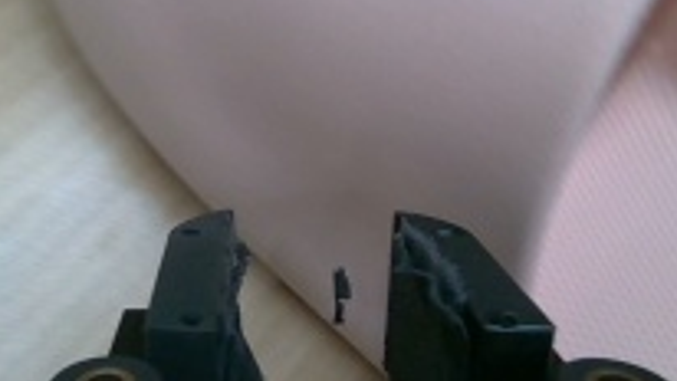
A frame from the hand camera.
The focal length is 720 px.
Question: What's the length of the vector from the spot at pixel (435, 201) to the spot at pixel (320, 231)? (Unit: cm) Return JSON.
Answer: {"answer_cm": 2.5}

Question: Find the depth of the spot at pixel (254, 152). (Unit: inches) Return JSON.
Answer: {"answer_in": 5.1}

